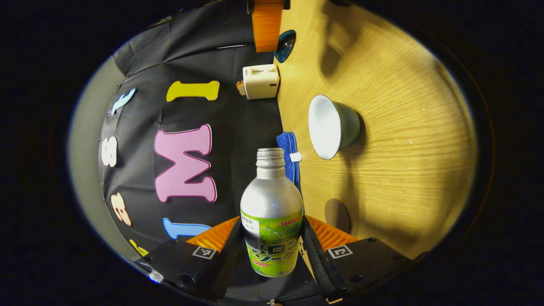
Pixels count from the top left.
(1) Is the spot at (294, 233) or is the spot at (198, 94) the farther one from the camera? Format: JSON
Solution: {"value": "spot at (198, 94)"}
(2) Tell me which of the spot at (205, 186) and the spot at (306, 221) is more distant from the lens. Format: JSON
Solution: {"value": "spot at (205, 186)"}
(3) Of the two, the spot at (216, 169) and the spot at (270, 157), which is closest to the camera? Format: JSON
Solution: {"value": "spot at (270, 157)"}
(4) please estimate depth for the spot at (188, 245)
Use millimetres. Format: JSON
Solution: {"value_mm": 62}
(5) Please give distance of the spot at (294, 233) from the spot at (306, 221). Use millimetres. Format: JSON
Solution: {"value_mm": 21}
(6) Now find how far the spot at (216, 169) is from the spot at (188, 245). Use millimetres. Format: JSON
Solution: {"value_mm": 485}
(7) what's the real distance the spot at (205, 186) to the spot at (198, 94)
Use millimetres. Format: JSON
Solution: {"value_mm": 519}
